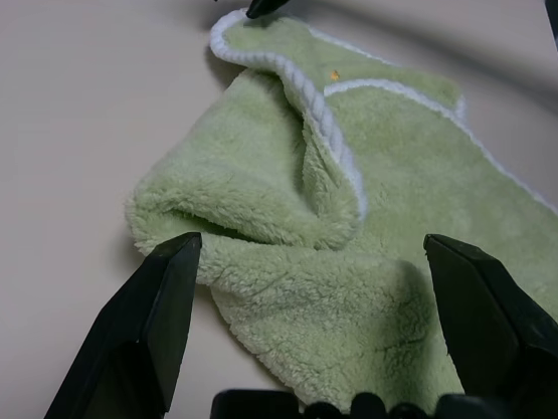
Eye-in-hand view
Depth of pixel <435, 212> from the viewer? Measure in mm. Roughly is fine. -> 198
Compute the depth of pixel <333, 57> in camera coordinates. Measure in mm. Roughly is fine. -> 304
Give me the depth of pixel <192, 125>. Measure in mm. Roughly is fine. -> 212
Which is at a greater distance from the camera, pixel <263, 305> or pixel <468, 46>? -> pixel <468, 46>
If I'm looking through this camera, how far away is pixel <387, 336>? Measure in mm. Roughly is fine. -> 131
